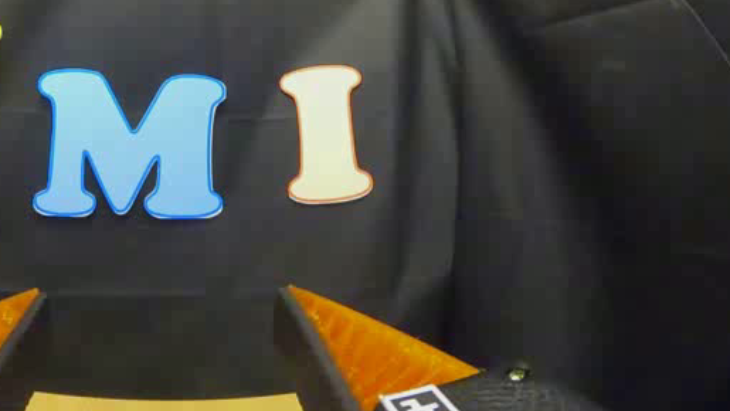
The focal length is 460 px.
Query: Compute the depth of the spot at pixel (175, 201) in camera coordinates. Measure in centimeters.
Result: ~72.6 cm
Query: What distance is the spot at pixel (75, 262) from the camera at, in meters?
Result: ~0.648 m
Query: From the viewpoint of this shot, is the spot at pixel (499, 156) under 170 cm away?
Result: yes
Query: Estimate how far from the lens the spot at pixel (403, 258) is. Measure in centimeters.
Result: ~93.9 cm
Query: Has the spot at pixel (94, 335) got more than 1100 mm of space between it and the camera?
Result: no
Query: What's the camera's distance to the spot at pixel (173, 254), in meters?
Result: ~0.732 m
